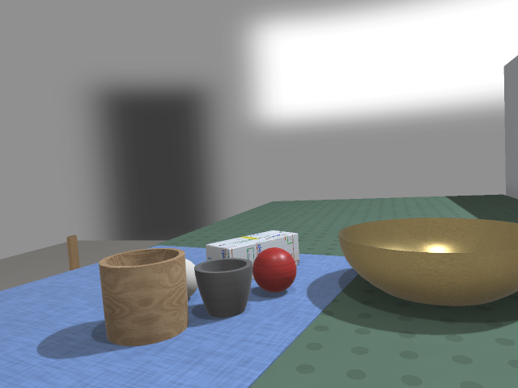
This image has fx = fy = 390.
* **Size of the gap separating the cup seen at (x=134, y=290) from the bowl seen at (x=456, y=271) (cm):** 14
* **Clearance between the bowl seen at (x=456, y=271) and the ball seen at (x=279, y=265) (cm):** 5
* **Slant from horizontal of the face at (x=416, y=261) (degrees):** 83
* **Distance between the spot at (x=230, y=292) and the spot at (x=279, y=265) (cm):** 6
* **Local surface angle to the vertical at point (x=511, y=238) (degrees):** 18
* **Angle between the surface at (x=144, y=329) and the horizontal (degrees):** 88
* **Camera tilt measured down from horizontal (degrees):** 4
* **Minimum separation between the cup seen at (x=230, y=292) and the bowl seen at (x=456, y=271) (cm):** 9
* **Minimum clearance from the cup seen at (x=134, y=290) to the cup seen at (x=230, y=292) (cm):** 1
